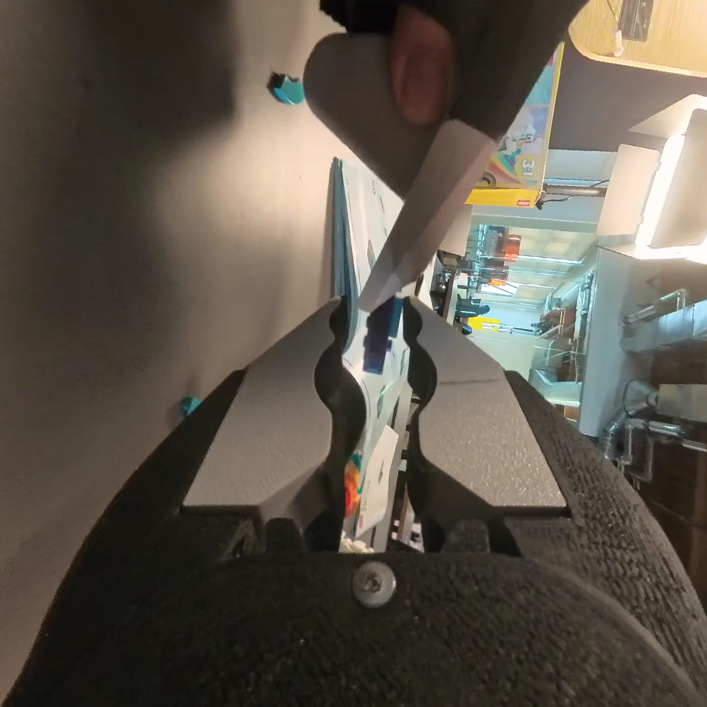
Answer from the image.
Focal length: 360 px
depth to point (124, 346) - 10cm
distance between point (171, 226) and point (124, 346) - 4cm
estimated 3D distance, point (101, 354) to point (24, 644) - 7cm
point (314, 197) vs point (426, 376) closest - point (426, 376)
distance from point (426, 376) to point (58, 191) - 9cm
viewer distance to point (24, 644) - 9cm
